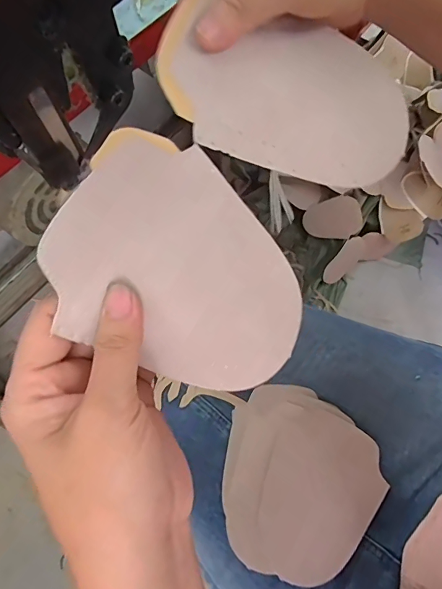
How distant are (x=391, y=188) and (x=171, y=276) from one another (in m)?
0.878

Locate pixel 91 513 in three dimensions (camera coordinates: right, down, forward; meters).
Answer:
(-0.045, 0.076, 0.156)

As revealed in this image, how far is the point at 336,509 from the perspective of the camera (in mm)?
364

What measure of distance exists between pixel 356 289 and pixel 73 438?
99.4 cm

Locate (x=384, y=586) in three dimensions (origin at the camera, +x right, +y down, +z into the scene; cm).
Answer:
(13.2, 23.3, 35.1)

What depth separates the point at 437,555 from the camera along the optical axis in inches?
12.35

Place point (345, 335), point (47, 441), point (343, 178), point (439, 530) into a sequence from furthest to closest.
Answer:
point (345, 335) > point (439, 530) > point (343, 178) > point (47, 441)

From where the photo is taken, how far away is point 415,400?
400 mm

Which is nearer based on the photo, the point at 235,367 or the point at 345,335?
the point at 235,367

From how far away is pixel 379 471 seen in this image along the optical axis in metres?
0.387

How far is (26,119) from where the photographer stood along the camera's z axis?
0.412 ft

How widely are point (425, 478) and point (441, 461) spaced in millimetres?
21

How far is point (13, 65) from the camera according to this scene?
0.324ft

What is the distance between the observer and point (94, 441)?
15.7 cm

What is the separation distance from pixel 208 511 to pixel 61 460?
29.7 cm

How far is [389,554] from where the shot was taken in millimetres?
359

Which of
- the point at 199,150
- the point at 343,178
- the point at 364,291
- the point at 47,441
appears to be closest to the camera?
the point at 47,441

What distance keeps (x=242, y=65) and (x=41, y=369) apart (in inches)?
6.72

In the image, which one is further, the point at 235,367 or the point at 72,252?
the point at 235,367

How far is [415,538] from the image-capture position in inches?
13.28

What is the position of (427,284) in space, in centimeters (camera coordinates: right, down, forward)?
(54.1, -2.9, 106.0)

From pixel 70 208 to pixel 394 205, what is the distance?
0.909 metres

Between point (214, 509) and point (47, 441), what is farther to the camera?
point (214, 509)
